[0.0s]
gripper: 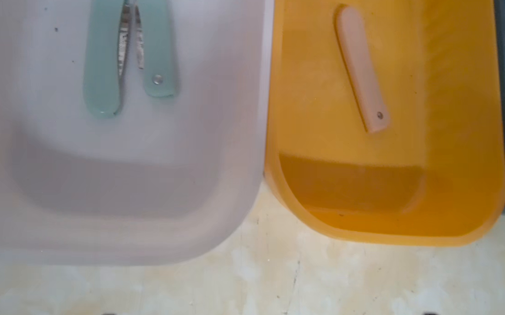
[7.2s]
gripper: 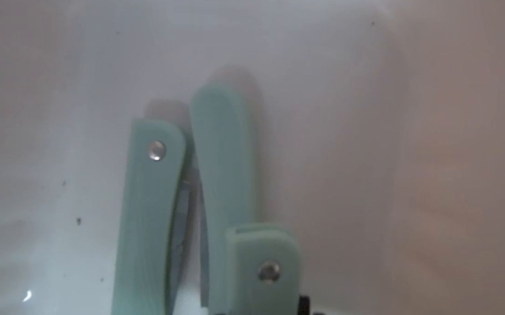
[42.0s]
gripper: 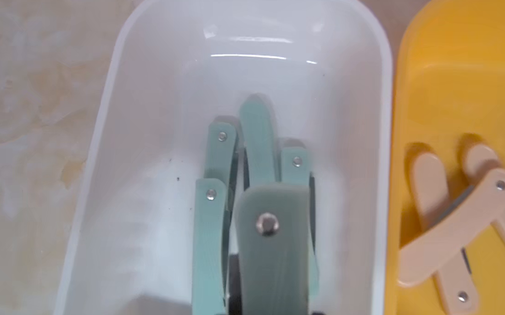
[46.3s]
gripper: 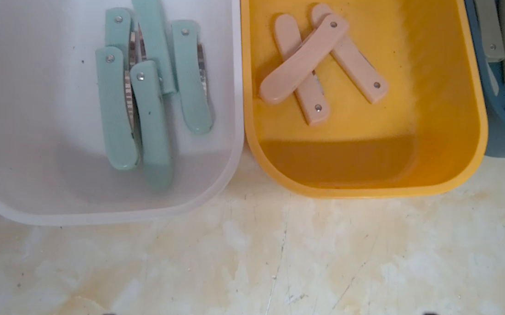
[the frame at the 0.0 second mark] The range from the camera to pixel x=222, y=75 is 229 millimeters.
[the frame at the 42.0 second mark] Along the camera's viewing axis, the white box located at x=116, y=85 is 188 millimeters out.
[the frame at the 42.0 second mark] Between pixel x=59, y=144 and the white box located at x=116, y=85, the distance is 104 millimeters.
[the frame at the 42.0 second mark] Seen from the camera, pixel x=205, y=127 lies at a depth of 238 millimeters.
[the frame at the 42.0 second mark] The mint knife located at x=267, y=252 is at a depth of 88 millimeters.
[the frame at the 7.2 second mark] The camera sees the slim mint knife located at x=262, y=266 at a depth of 81 millimeters.
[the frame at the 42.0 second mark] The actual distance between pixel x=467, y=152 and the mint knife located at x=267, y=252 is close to 184 millimeters.
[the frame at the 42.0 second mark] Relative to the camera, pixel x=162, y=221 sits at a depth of 229 millimeters.
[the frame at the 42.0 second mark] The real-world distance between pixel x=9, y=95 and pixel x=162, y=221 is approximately 173 millimeters.
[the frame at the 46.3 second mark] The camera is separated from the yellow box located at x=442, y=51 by 237 millimeters.
